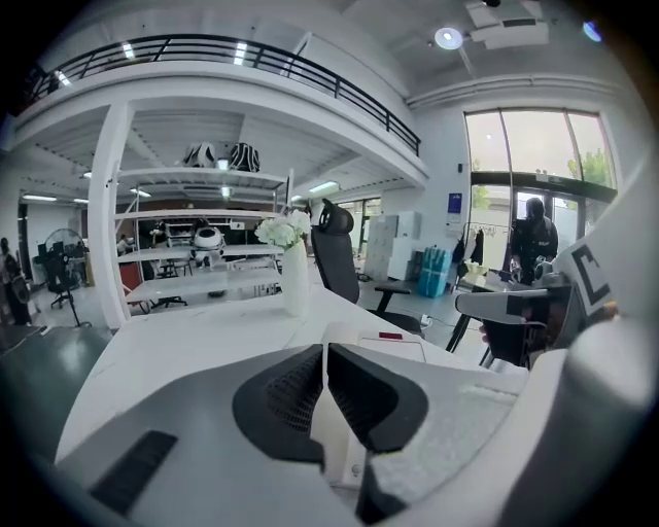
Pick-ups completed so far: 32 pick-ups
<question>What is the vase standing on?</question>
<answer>A white tabletop</answer>
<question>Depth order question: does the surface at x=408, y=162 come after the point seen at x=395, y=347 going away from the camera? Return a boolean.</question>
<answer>true</answer>
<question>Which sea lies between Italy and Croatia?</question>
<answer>The Adriatic Sea</answer>
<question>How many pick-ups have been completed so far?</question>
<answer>32 pick-ups</answer>
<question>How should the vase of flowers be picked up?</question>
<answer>Grip the vase gently around its body and keep it upright so the flowers aren't crushed.</answer>
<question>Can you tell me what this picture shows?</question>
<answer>A fisheye view past a gripper's dark jaws shows a white table with a vase of flowers in a bright, high-ceilinged workspace with shelves, an office chair and large windows.</answer>
